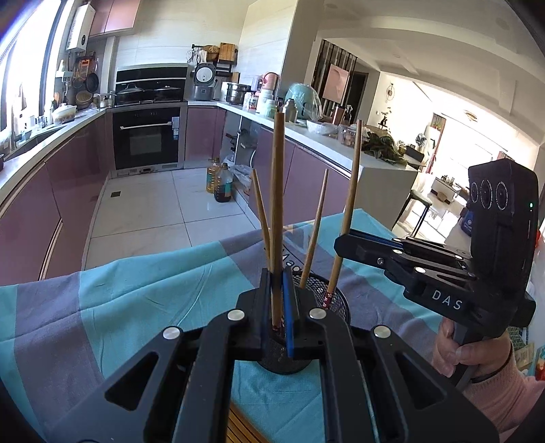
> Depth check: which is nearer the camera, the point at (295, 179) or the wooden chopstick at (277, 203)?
The wooden chopstick at (277, 203)
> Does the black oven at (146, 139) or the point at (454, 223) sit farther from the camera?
The point at (454, 223)
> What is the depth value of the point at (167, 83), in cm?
175.0 cm
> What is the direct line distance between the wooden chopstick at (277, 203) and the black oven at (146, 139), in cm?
229.5 cm
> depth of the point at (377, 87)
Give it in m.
3.510 m
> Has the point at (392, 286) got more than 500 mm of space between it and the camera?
No
